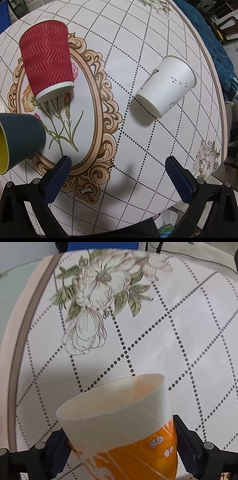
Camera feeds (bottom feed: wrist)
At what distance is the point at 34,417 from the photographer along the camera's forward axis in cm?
15.4

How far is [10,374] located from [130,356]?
0.555 feet

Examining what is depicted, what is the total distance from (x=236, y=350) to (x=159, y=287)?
12.2 centimetres

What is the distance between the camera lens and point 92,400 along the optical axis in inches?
4.87

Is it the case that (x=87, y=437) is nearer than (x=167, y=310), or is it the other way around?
(x=87, y=437)

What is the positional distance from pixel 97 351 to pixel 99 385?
0.04 meters

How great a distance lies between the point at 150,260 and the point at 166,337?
0.375 ft

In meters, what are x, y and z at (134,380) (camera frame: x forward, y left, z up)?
(0.125, -0.013, -0.017)

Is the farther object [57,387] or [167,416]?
[57,387]

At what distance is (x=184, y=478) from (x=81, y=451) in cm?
15.5

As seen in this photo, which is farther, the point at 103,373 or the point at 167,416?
the point at 103,373

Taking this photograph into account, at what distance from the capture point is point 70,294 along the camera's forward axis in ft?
0.54

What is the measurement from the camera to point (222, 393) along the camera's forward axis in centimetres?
13.3

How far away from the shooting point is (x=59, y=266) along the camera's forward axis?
0.17 metres

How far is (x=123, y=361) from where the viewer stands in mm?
149

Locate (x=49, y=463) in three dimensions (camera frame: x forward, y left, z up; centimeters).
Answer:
(5.9, 4.0, -5.5)

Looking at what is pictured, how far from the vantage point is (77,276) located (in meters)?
0.17

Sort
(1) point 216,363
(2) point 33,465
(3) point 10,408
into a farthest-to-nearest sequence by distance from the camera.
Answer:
1. (3) point 10,408
2. (1) point 216,363
3. (2) point 33,465

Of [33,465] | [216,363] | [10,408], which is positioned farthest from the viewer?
[10,408]

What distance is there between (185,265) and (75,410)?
0.22m

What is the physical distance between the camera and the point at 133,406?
63 millimetres

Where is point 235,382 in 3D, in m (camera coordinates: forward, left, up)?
(0.132, -0.140, -0.021)

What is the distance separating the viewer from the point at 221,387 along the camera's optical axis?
0.13 meters
